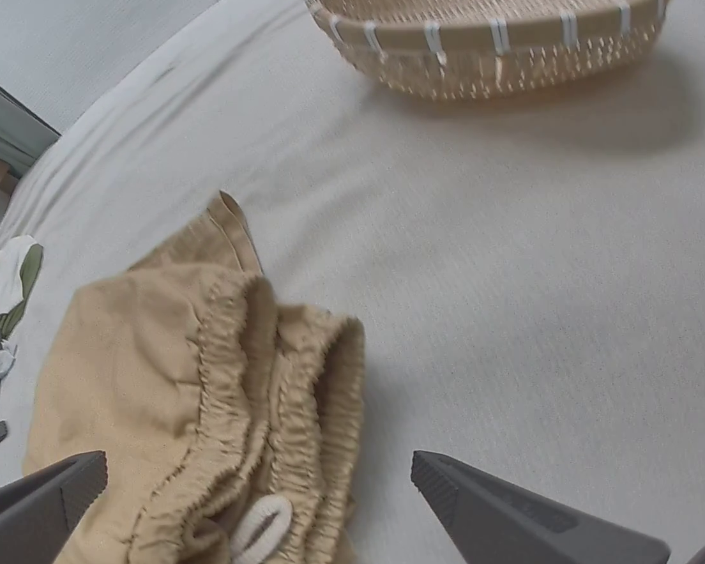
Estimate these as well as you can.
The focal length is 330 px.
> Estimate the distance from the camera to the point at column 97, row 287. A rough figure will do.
approx. 22 cm
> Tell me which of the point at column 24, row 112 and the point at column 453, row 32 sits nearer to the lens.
the point at column 453, row 32
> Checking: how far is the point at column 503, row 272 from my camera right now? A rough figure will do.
approx. 15 cm
